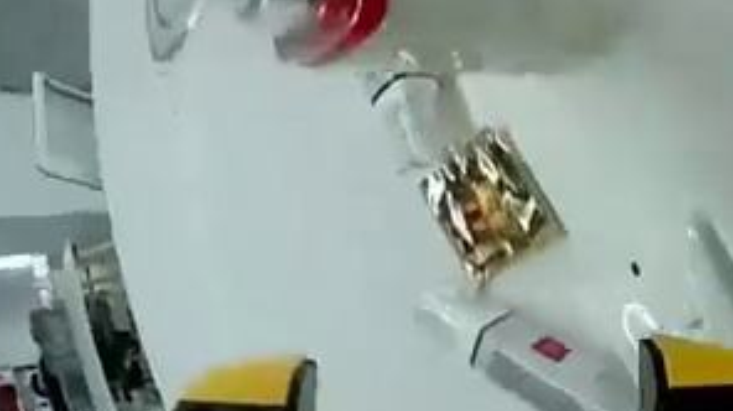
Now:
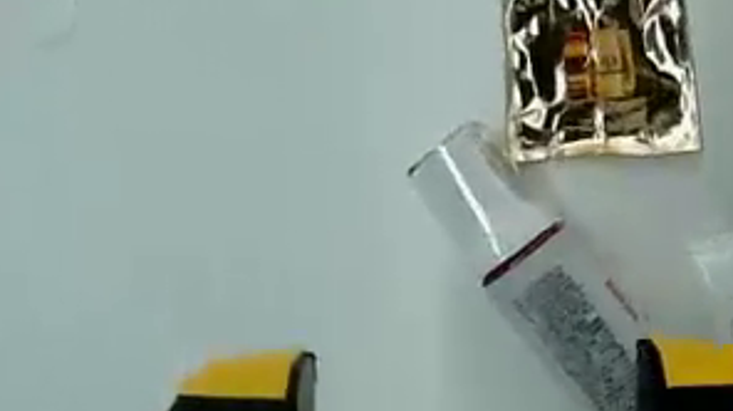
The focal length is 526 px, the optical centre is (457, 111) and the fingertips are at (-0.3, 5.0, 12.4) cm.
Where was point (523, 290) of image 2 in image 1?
[488, 367]
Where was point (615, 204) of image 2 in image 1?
[535, 288]
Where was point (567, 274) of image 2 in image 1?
[500, 350]
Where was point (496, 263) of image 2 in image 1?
[471, 352]
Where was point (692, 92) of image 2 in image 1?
[540, 196]
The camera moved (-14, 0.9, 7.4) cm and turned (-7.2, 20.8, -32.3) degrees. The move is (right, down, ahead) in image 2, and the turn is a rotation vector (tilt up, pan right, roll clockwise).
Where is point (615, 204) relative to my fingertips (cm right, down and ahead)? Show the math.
Same point in image 1: (535, 288)
Lens distortion: small
Corrected for the turn = (535, 288) rotated by (7.2, -20.8, 32.3) degrees = (261, 186)
Parallax in x = 261 - 615 = -354 px
Pixels from centre = 261 - 457 = -196 px
Depth = (focal length × move right - pixels from centre × move ahead) / parallax = (526 × (-14) - (-196) × 7.4) / (-354) = (-7364 - (-1450.4)) / (-354) = -5913.6 / (-354) = 16.7 cm
Right of the camera ≈ 5.2 cm
Down from the camera ≈ 3.1 cm
From the fingertips = (right, down, depth) - fingertips = (5.2, 3.1, 16.7) - (-0.3, 5.0, 12.4) = (5.5, -1.9, 4.3) cm
Between the fingers? no
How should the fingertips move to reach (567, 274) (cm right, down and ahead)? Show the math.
Same point in image 1: (500, 350)
Lens distortion: large, but it mostly cancels out here
Corrected for the turn = (500, 350) rotated by (7.2, -20.8, 32.3) degrees = (194, 224)
Parallax in x = 194 - 567 = -373 px
Pixels from centre = 194 - 457 = -263 px
Depth = (focal length × move right - pixels from centre × move ahead) / parallax = (526 × (-14) - (-263) × 7.4) / (-373) = (-7364 - (-1946.2)) / (-373) = -5417.8 / (-373) = 14.5 cm
Right of the camera ≈ 3.2 cm
Down from the camera ≈ 4.7 cm
From the fingertips = (right, down, depth) - fingertips = (3.2, 4.7, 14.5) - (-0.3, 5.0, 12.4) = (3.5, -0.3, 2.1) cm
Between the fingers? no
